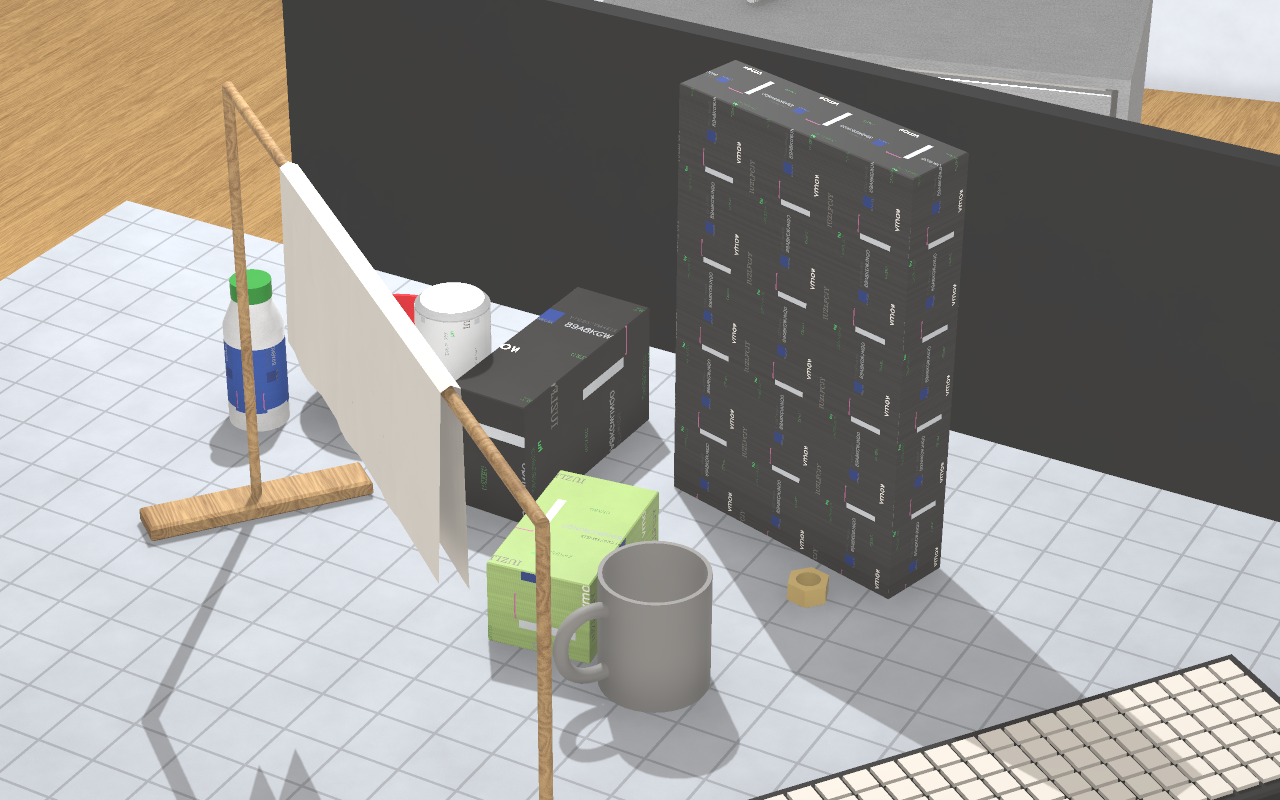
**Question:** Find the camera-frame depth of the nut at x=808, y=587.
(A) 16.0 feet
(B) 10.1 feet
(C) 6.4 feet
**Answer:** (C)

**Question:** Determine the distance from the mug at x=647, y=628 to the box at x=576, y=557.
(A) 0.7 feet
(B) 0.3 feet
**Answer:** (B)

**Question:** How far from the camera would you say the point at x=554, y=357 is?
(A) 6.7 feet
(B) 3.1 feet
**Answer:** (A)

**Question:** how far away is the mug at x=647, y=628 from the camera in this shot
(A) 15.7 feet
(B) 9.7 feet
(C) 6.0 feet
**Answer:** (C)

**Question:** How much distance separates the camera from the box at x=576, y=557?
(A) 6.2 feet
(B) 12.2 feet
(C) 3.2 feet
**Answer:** (A)

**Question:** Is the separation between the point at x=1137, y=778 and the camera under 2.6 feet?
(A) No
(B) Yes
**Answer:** (A)

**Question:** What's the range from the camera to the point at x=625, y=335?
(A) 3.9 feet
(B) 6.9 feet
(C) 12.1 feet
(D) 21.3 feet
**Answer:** (B)

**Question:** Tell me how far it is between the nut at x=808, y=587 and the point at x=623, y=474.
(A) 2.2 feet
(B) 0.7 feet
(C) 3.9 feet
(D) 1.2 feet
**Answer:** (B)

